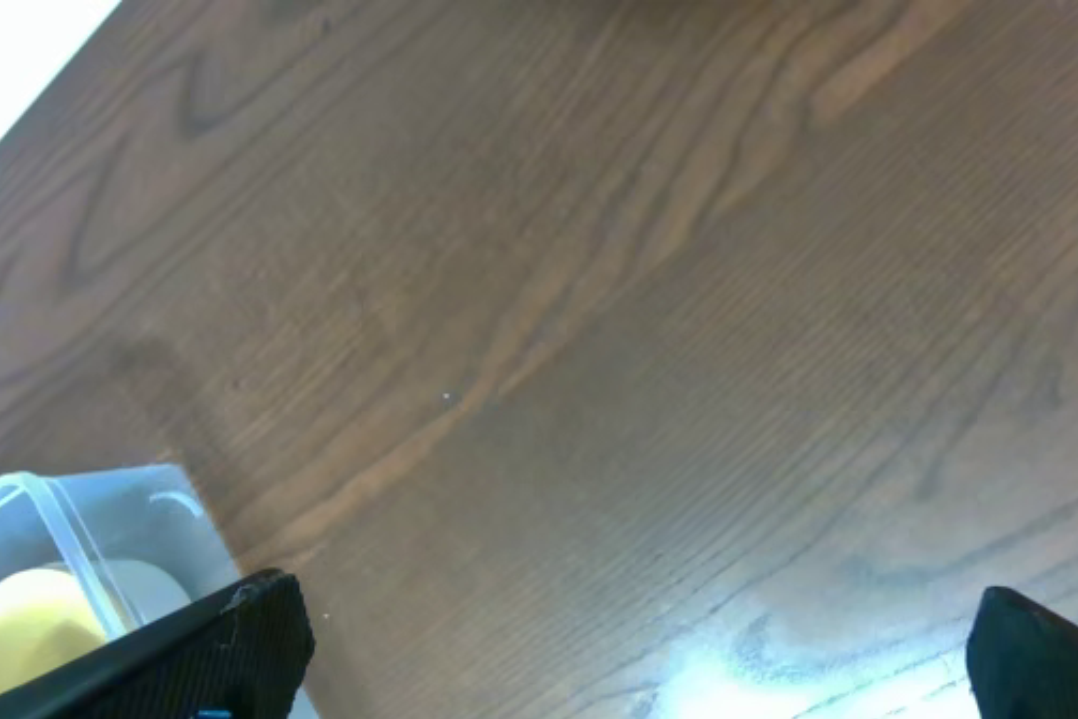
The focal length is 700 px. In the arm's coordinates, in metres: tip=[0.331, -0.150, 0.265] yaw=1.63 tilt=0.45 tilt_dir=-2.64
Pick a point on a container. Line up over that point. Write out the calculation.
Container: at (114, 525)
Where the gripper would land: (737, 435)
Error right in the image: about -0.339 m
Error up in the image: about -0.054 m
Image right, in the arm's axes = (cos(yaw), sin(yaw)) = (cos(1.63), sin(1.63)) = (-0.059, 0.998)
Image up, in the arm's axes = (-sin(yaw), cos(yaw)) = (-0.998, -0.059)
Move = error right * image right + error up * image up = -0.339 * (-0.059, 0.998) + (-0.054) * (-0.998, -0.059) = (0.074, -0.335) m
New position = tip + move = (0.331, -0.150) + (0.074, -0.335) = (0.405, -0.485) m
Length of the move = sqrt(0.074^2 + (-0.335)^2) = 0.343 m
Lined up already (within 0.02 m)? 0.343 >= 0.02, so no
